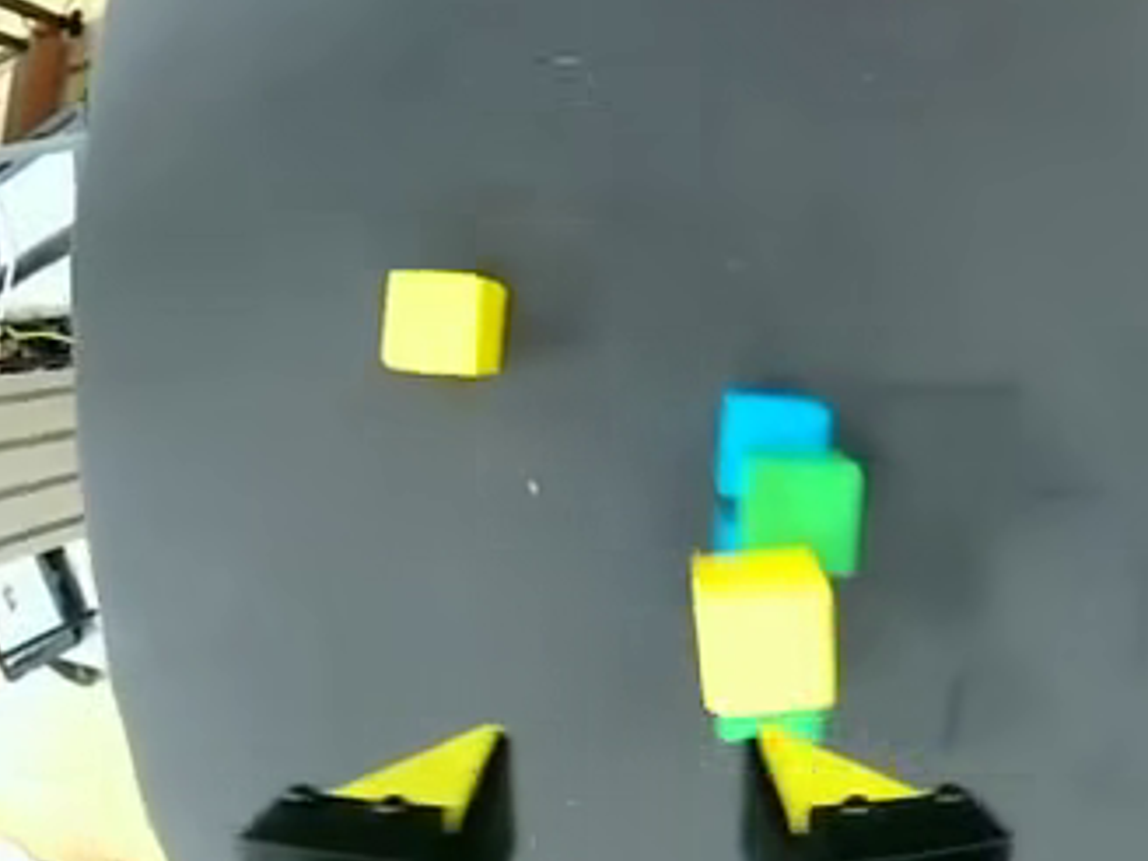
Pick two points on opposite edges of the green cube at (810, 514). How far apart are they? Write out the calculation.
Actual size ≈ 3.3 cm
Endpoints: (740, 514), (862, 514)
Size in the image = 862 − 740 = 122 px
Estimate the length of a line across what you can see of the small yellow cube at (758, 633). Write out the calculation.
Actual size ≈ 3.1 cm
Endpoints: (699, 638), (832, 627)
Size in the image = √((832 − 699)² + (638 − 627)²) = 133 px
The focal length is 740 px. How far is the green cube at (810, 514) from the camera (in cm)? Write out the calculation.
Distance = focal length × actual size ÷ size in the image = 740 × 3.3 ÷ 122 = 20.0 cm
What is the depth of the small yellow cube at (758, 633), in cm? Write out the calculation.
Distance = focal length × actual size ÷ size in the image = 740 × 3.1 ÷ 133 = 17.2 cm
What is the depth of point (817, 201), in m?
0.235
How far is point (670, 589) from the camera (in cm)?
25.8
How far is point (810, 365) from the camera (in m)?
0.244
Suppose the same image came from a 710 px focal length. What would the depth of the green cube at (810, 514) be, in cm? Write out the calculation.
Distance = focal length × actual size ÷ size in the image = 710 × 3.3 ÷ 122 = 19.2 cm
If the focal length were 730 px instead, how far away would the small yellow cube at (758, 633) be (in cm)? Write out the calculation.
Distance = focal length × actual size ÷ size in the image = 730 × 3.1 ÷ 133 = 17.0 cm
